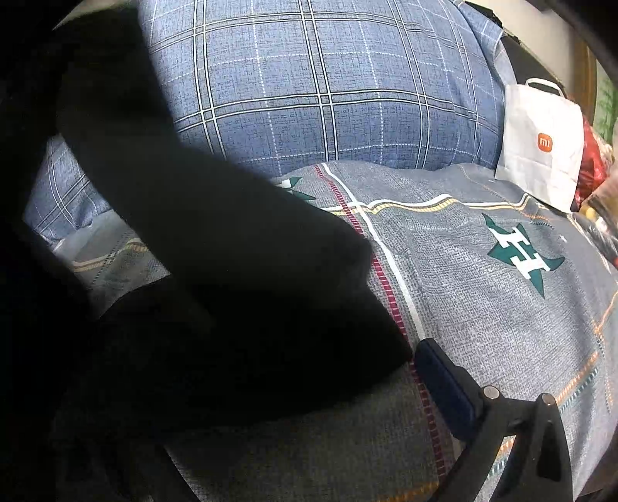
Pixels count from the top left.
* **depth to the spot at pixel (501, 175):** 33.1 cm
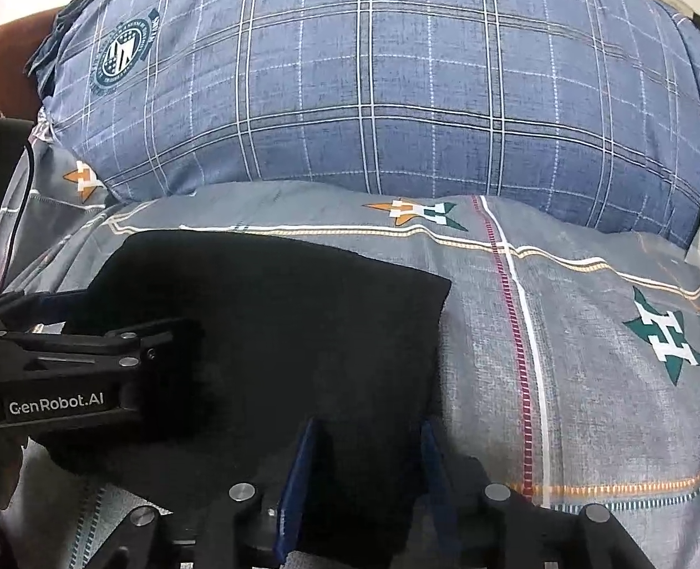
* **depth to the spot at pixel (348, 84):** 37.1 cm
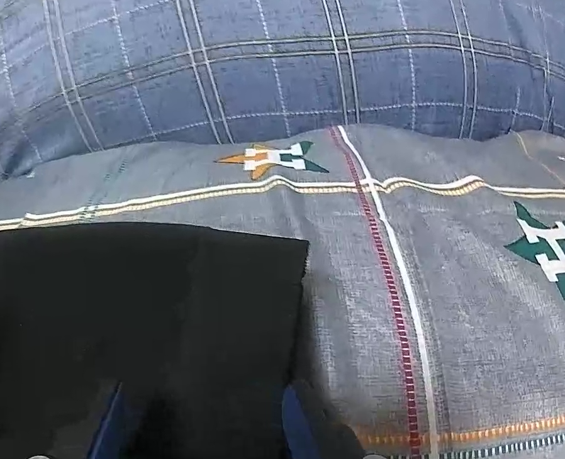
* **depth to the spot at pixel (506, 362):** 18.6 cm
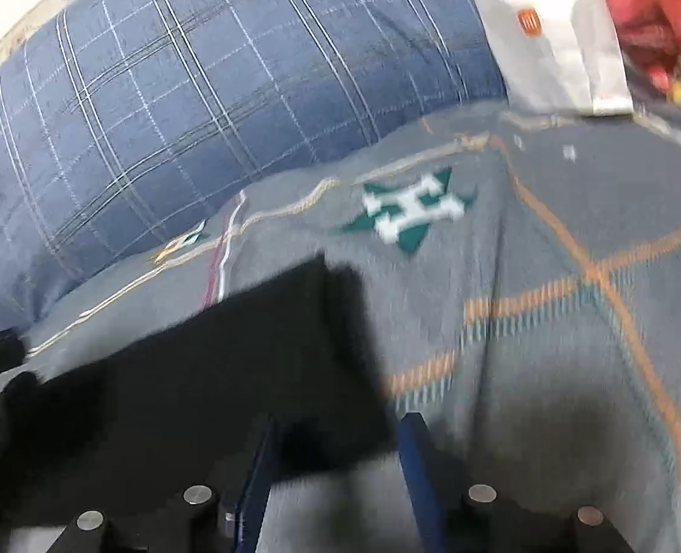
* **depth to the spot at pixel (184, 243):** 37.8 cm
